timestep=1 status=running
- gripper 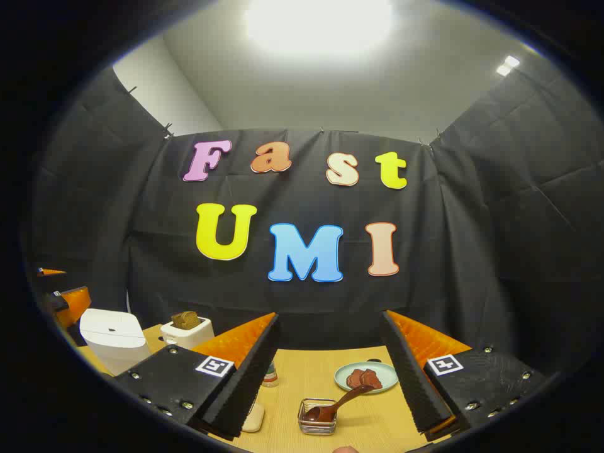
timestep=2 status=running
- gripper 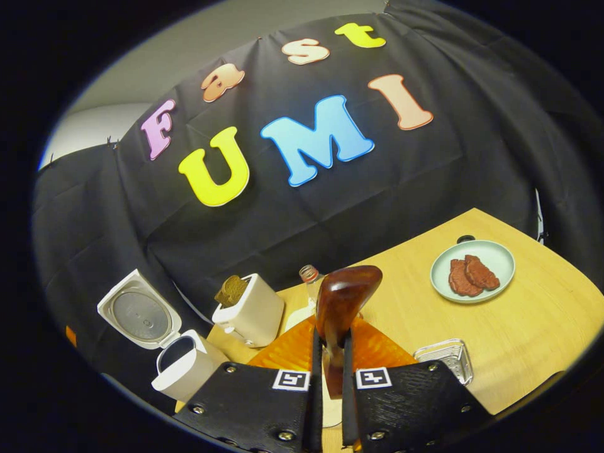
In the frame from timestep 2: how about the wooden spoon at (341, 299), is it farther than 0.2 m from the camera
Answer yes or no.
no

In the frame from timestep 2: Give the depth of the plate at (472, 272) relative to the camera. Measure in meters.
0.30 m

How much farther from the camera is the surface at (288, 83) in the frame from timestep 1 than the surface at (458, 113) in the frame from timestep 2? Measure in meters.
1.54 m

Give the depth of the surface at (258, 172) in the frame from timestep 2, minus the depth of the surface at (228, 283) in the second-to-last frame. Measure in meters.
-0.16 m

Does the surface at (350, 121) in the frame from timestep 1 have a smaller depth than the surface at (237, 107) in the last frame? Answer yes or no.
no

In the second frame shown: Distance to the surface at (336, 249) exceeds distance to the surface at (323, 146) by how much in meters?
0.11 m

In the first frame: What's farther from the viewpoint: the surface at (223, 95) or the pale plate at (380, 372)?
the surface at (223, 95)

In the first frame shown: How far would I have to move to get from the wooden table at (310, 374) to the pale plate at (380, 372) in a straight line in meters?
0.24 m

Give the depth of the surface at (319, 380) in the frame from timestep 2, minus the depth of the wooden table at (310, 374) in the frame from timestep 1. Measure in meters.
-0.45 m

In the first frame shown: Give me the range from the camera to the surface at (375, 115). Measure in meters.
2.27 m

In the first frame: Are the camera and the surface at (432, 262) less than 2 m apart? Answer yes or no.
yes

